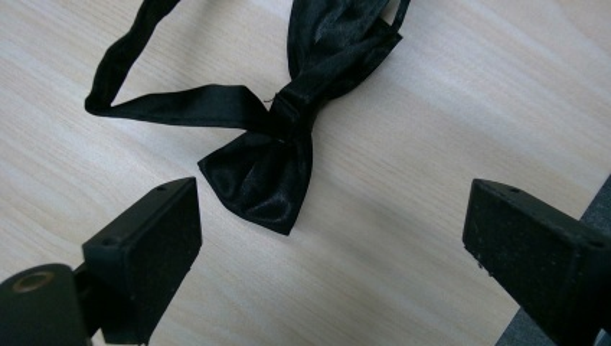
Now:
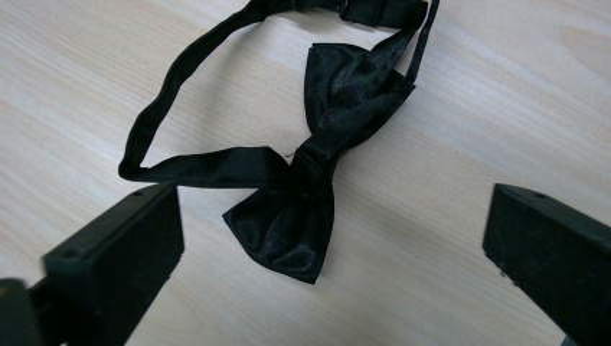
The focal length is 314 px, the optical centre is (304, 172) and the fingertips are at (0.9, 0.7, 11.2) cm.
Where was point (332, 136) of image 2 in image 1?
[312, 81]
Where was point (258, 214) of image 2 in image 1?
[234, 162]
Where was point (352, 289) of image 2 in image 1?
[326, 243]
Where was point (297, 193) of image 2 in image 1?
[274, 139]
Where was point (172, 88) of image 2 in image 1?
[146, 25]
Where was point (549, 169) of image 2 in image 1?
[531, 130]
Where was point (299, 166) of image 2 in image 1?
[277, 112]
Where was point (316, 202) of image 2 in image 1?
[293, 150]
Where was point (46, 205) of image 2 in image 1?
[12, 148]
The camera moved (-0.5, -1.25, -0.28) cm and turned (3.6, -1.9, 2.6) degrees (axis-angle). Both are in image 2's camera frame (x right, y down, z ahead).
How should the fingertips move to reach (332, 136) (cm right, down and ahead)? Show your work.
Same point in image 1: (312, 81)
Lens distortion: small
Corrected for the turn = (312, 81) rotated by (-3.6, 1.9, -2.6) degrees = (319, 101)
Disparity in y = 101 - 136 = -35 px
Pixels from centre = 101 - 172 = -71 px
Depth = (focal length * move down - pixels from centre * move ahead) / disparity = (314 * (-1.25) - (-71) * (-0.28)) / (-35) = (-392.5 - 19.88) / (-35) = -412.38 / (-35) = 11.8 cm
Right of the camera = (x - centre x) * depth / focal length = (332 - 304) * 11.8 / 314 = 1.1 cm
Down from the camera = (y - centre y) * depth / focal length = (136 - 172) * 11.8 / 314 = -1.4 cm
Offset = (right, down, depth) - fingertips = (1.1, -1.4, 11.8) - (0.9, 0.7, 11.2) = (0.2, -2.1, 0.6) cm
Between the fingers? maybe
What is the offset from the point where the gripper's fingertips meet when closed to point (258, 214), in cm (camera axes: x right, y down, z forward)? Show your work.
Same point in image 1: (234, 162)
Lens distortion: small
Corrected for the turn = (234, 162) rotated by (-3.6, 1.9, -2.6) degrees = (245, 185)
Disparity in y = 185 - 214 = -29 px
Pixels from centre = 185 - 172 = 13 px
Depth = (focal length * move down - pixels from centre * move ahead) / disparity = (314 * (-1.25) - 13 * (-0.28)) / (-29) = (-392.5 - (-3.64)) / (-29) = -388.86 / (-29) = 13.4 cm
Right of the camera = (x - centre x) * depth / focal length = (258 - 304) * 13.4 / 314 = -2.0 cm
Down from the camera = (y - centre y) * depth / focal length = (214 - 172) * 13.4 / 314 = 1.8 cm
Offset = (right, down, depth) - fingertips = (-2.0, 1.8, 13.4) - (0.9, 0.7, 11.2) = (-2.9, 1.1, 2.2) cm
Between the fingers? no
